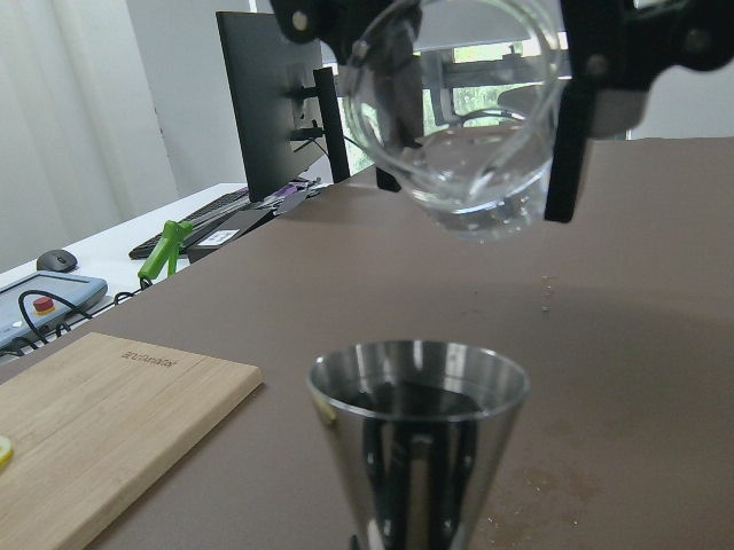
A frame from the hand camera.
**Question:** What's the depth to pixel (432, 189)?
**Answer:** Approx. 0.140 m

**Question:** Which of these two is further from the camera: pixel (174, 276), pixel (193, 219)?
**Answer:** Pixel (193, 219)

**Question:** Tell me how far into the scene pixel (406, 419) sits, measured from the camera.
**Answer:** Approx. 0.094 m

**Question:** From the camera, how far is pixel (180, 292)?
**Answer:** Approx. 0.706 m

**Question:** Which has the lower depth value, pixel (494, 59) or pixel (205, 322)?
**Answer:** Pixel (494, 59)

